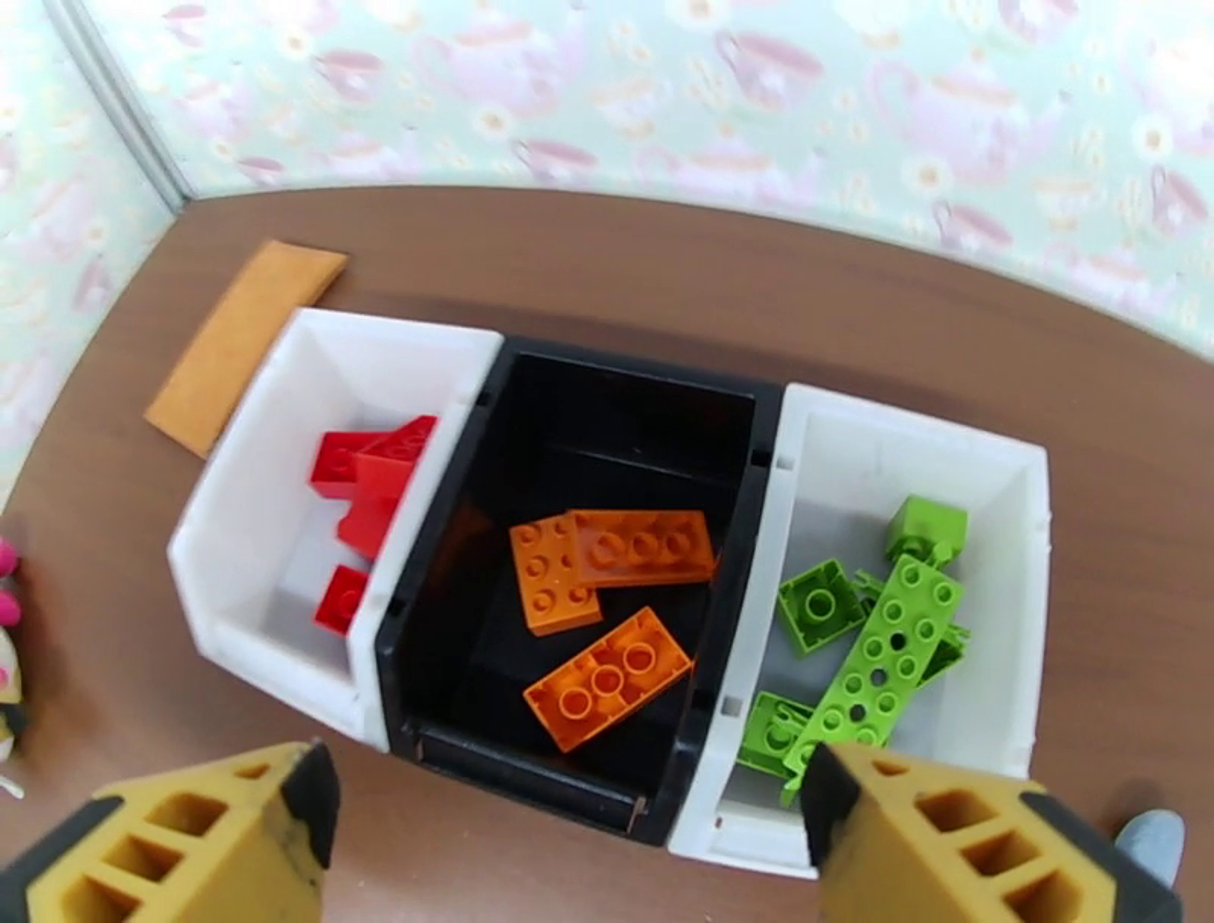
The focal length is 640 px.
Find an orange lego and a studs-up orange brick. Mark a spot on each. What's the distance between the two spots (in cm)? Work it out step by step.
Orange lego: pixel (635, 661), depth ≈ 25.5 cm
Studs-up orange brick: pixel (559, 603), depth ≈ 26.8 cm
Offset across the image ≈ 3.9 cm
Depth offset = 26.8 − 25.5 = 1.3 cm
Straight-line distance = √(offset across the image² + depth offset²) = √(3.9² + 1.3²) = 4.1 cm
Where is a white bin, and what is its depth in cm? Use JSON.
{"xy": [255, 550], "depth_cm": 29.3}
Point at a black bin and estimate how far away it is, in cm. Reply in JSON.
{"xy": [575, 427], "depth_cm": 30.2}
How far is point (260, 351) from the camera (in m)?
0.38
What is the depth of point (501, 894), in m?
0.23
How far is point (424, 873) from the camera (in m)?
0.24
